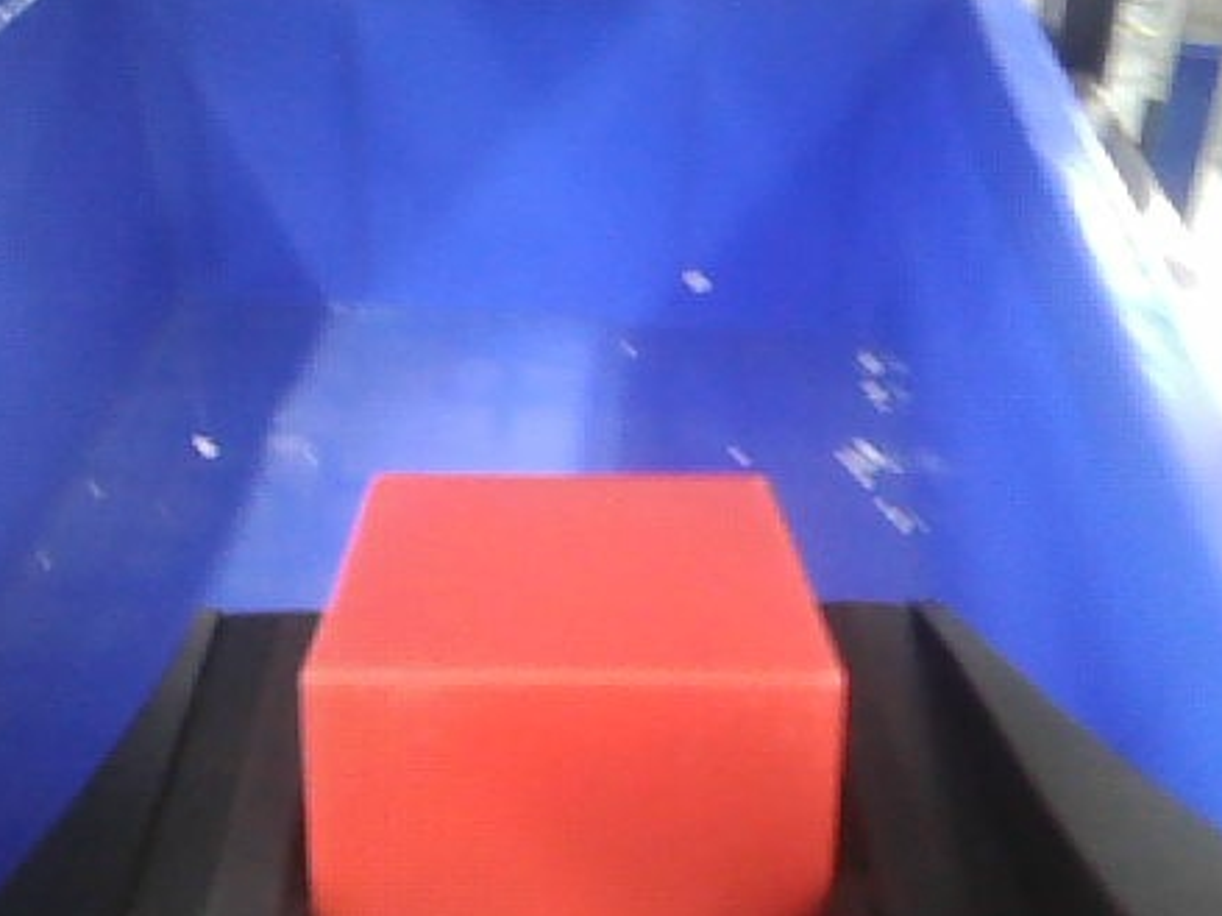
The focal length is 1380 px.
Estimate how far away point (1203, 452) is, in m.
0.27
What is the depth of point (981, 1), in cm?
47.8
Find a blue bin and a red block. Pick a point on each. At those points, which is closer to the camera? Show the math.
Blue bin: at (57, 343), depth ≈ 48.8 cm
Red block: at (577, 686), depth ≈ 8.0 cm
Depths: 8.0 < 48.8
Answer: red block
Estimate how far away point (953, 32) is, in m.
0.49
